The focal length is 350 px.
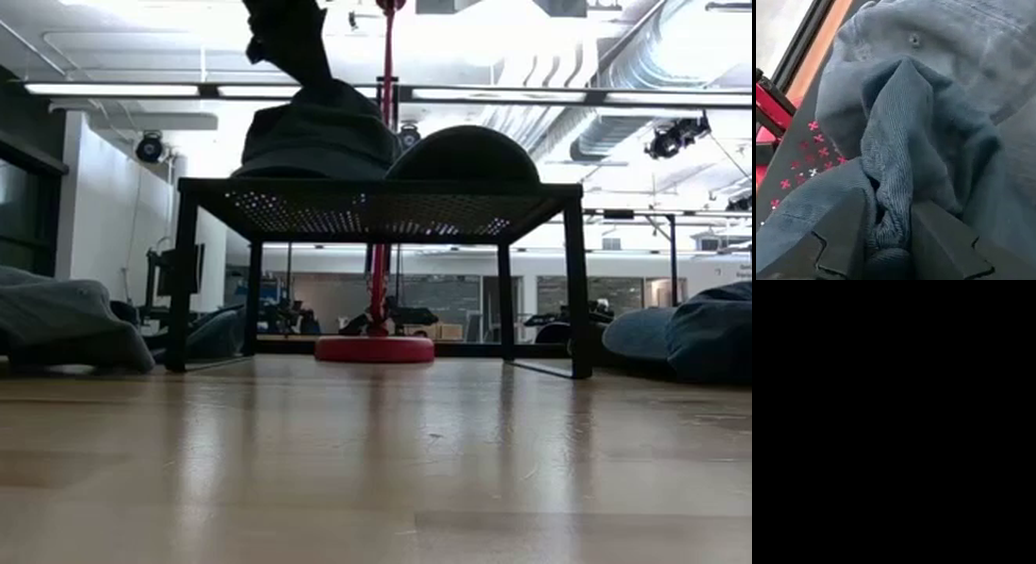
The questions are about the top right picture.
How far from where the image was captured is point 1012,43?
20.6 centimetres

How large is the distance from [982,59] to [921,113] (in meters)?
0.093

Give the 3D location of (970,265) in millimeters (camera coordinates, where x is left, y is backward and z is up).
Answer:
(-13, -63, -23)

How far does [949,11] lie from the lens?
0.213 metres

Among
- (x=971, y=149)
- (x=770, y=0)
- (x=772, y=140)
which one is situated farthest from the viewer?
(x=770, y=0)

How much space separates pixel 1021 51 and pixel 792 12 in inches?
55.77

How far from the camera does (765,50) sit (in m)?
1.378

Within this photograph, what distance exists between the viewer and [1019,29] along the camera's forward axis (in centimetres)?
20.7

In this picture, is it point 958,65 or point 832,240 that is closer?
point 832,240

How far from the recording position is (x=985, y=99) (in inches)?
8.21

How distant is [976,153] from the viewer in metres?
0.154

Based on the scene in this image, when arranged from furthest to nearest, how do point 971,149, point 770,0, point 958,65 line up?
point 770,0 → point 958,65 → point 971,149

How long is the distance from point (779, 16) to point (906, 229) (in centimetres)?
153.1

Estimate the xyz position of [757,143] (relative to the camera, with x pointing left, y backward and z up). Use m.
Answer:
(0.151, -0.362, -0.003)

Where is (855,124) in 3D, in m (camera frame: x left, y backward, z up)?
(0.026, -0.218, 0.010)

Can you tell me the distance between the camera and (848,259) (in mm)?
62

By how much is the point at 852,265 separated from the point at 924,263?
0.079 ft

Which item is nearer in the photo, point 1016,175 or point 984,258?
point 984,258

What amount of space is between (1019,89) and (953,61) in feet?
0.135

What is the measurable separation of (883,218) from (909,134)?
3.5cm

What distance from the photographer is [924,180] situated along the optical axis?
0.122 meters

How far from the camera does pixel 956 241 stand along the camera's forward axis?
7.3cm

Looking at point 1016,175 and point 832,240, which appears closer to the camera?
point 832,240
